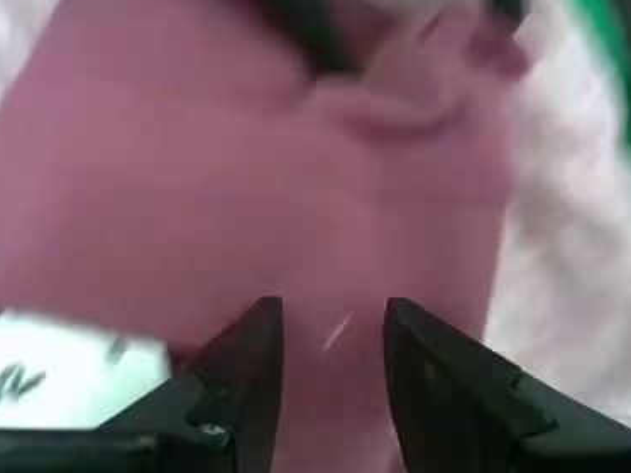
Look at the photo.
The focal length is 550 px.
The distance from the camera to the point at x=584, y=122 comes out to 14.2 cm.
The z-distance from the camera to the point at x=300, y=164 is 12.1 cm.
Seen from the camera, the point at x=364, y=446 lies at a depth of 11.2 cm.
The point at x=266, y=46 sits 13.1 cm from the camera.
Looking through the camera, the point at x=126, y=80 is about 12.4 cm away.
